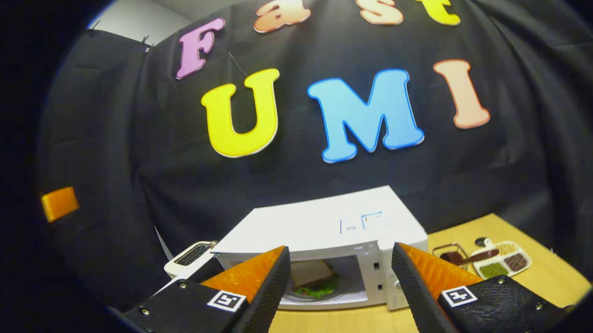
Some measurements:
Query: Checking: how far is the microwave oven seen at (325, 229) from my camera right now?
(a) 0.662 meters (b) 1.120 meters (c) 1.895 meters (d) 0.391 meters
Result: d
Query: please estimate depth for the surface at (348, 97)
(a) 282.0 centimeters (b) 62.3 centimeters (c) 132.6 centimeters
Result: b
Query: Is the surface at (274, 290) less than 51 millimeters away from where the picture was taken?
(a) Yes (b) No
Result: b
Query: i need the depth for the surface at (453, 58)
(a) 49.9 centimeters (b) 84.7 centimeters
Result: a
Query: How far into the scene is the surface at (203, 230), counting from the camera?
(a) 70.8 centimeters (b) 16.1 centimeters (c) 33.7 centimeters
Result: a
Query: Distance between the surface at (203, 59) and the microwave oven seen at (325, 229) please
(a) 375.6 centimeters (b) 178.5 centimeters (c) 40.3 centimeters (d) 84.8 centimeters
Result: d
